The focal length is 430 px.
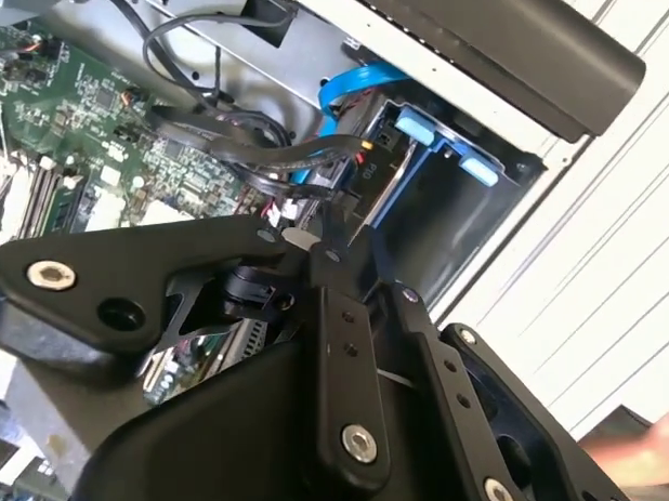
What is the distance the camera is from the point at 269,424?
0.229ft

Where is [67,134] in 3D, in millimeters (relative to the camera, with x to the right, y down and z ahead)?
(-204, -89, 324)

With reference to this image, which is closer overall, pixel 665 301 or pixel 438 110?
pixel 438 110

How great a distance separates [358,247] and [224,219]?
5.2cm

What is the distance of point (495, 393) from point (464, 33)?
0.119 m

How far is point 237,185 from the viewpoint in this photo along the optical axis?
12.97 inches

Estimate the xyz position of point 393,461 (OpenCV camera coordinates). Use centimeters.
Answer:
(1.0, 3.6, 7.3)

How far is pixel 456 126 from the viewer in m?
0.174

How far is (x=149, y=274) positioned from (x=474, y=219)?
6.60 inches

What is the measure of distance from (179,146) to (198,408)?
29.0 centimetres

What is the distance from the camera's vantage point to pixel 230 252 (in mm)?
98

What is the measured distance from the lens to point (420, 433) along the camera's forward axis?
8.2cm

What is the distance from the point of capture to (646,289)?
14.15 inches

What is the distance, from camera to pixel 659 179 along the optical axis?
32.2cm

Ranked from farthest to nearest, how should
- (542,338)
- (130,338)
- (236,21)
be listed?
(542,338), (236,21), (130,338)

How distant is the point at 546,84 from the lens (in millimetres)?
153

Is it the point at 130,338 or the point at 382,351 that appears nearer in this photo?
the point at 130,338

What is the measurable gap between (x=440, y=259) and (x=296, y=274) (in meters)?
0.129

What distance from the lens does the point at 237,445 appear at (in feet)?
0.210

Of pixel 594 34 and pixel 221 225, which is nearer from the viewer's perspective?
pixel 221 225

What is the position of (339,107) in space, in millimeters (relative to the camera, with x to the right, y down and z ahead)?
(2, -72, 217)

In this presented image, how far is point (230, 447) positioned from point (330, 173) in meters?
0.150

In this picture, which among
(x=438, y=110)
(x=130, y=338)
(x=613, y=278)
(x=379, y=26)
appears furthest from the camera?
(x=613, y=278)
